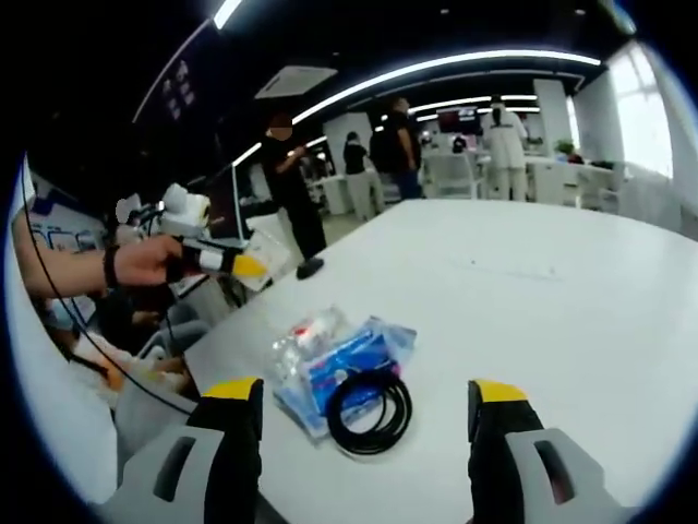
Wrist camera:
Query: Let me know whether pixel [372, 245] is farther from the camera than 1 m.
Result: No
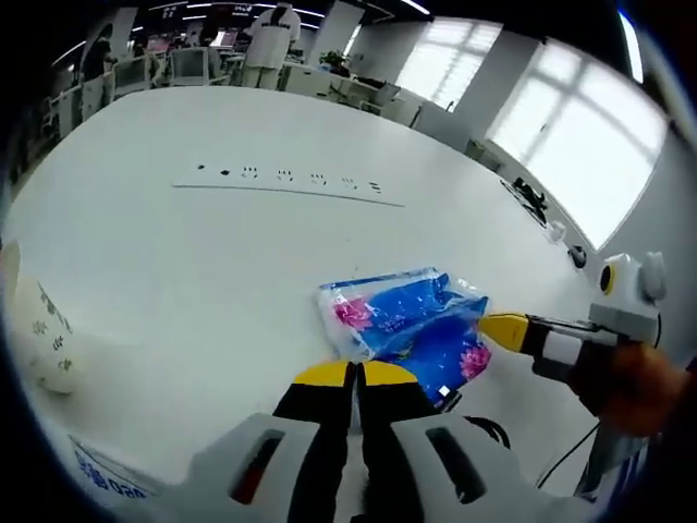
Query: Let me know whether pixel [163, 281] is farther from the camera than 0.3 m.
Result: No
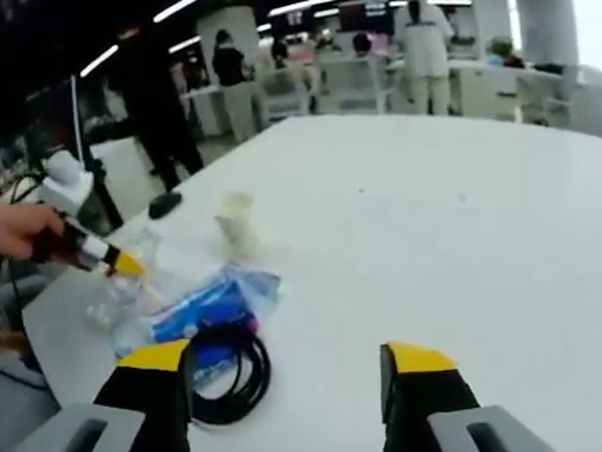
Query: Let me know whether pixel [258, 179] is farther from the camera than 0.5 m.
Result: Yes
